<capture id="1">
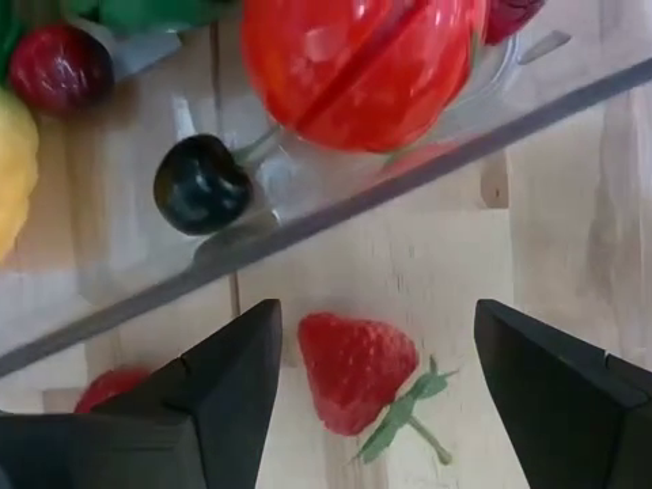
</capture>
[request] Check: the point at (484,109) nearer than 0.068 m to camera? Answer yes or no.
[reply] No.
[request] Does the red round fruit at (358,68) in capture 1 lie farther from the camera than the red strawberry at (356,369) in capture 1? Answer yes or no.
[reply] No.
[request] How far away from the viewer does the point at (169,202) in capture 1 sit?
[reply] 0.111 m.
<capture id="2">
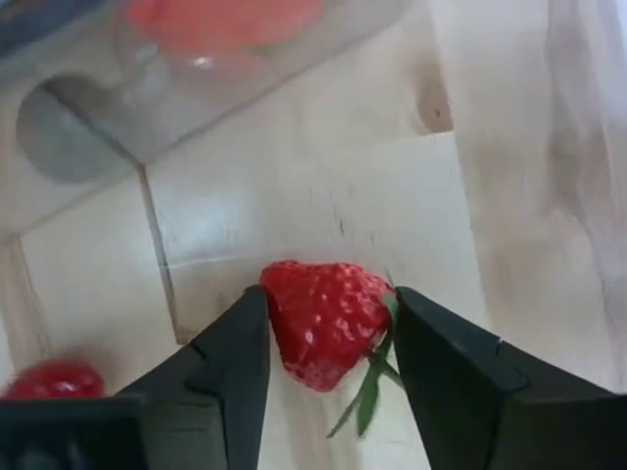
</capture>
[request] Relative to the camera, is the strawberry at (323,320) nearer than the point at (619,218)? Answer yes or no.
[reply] Yes.
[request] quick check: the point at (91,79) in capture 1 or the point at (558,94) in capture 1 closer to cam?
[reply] The point at (91,79) in capture 1.
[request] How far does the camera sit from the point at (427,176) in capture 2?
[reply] 0.121 m.
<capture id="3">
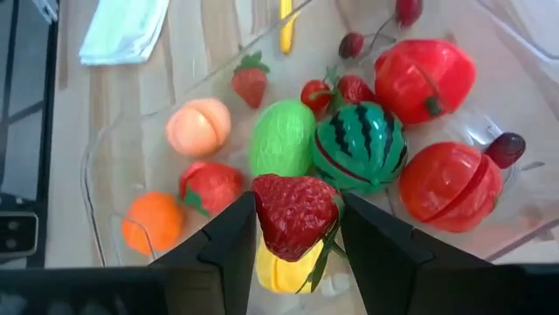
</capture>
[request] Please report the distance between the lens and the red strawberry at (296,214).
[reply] 0.094 m.
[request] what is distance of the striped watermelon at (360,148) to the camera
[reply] 0.165 m.
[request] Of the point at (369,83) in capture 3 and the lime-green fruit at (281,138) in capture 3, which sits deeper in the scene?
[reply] The point at (369,83) in capture 3.
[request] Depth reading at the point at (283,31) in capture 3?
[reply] 0.273 m.
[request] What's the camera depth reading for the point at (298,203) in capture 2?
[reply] 0.117 m.
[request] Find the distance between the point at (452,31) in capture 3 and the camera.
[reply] 0.226 m.
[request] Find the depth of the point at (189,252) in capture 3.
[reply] 0.062 m.
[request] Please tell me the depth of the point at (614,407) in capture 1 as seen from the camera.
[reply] 0.059 m.
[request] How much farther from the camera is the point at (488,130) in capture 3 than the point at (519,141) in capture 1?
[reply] 0.066 m.
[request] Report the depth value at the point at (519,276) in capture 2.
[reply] 0.125 m.
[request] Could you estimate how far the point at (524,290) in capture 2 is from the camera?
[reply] 0.125 m.
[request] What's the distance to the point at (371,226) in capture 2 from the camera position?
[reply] 0.120 m.
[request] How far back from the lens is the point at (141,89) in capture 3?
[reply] 0.325 m.
